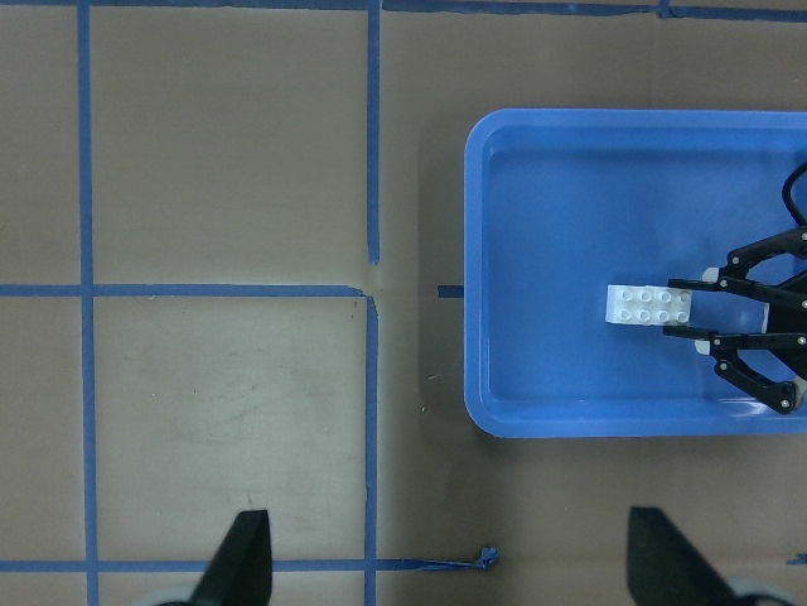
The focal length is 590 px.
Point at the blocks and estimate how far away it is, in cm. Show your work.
Pixel: (650, 303)
Edges: (607, 303), (690, 308)
Size in the image = sqrt((690 - 607)^2 + (308 - 303)^2) = 83 px
Real size: about 6.7 cm
Distance = focal length * real size / size in the image = 590 * 6.7 / 83 = 47.6 cm
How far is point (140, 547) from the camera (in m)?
0.511
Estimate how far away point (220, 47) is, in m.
0.467
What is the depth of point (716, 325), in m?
0.502
